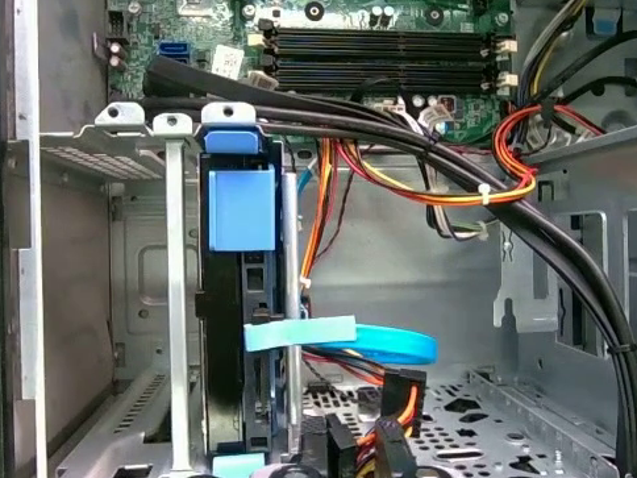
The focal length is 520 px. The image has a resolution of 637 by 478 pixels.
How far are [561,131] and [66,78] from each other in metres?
0.286

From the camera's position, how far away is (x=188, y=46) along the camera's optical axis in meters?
0.299

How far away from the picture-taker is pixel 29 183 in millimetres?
155

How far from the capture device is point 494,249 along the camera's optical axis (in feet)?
1.125

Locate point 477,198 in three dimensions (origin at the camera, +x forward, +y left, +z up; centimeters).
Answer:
(23.4, -7.2, 1.8)

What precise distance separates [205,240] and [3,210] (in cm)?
5.9

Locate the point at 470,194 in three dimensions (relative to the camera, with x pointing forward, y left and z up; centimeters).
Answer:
(23.6, -6.9, 2.0)

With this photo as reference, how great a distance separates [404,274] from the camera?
13.29 inches

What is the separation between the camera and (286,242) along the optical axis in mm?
181

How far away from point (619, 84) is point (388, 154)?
0.164m

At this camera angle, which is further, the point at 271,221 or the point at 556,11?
the point at 556,11

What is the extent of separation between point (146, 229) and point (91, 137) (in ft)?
0.487

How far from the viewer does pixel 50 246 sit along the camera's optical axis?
224 millimetres

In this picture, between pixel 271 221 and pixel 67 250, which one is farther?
pixel 67 250

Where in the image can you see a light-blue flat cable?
(341, 337)

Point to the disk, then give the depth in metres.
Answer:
[240,345], 0.171 metres

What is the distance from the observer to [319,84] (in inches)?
12.03

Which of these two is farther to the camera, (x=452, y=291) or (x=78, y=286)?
(x=452, y=291)

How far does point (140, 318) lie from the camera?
1.038 feet
